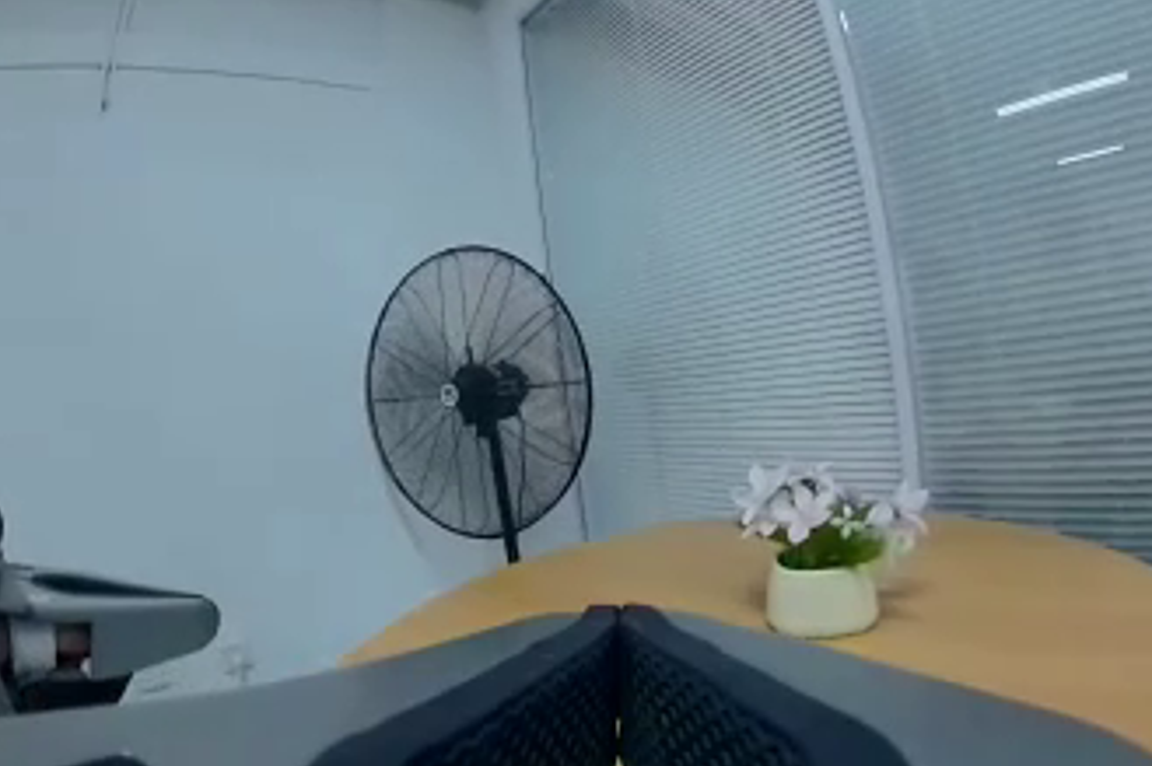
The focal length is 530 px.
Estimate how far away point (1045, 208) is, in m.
0.718
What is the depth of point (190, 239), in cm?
127.7
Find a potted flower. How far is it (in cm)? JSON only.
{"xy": [831, 536], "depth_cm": 51.3}
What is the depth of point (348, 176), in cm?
157.8
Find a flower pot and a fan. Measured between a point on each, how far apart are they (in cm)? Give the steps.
Flower pot: at (807, 603), depth ≈ 52.5 cm
Fan: at (481, 379), depth ≈ 141.0 cm
Offset across the image ≈ 61.1 cm
Depth offset = 141.0 - 52.5 = 88.5 cm
Total distance = √(offset across the image² + depth offset²) = √(61.1² + 88.5²) = 107.5 cm
